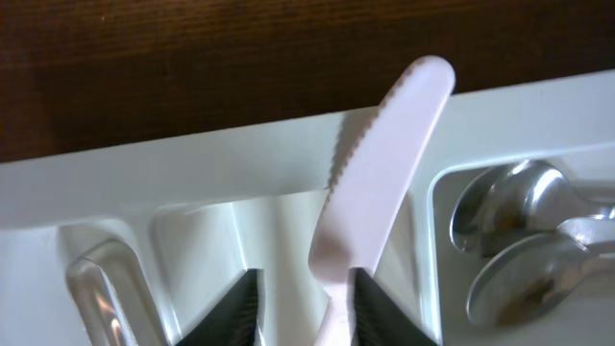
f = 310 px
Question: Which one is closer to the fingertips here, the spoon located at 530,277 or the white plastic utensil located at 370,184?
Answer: the white plastic utensil

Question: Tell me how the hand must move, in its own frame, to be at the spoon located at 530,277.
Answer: right by 3.7 inches, down by 0.9 inches, forward by 1.1 inches

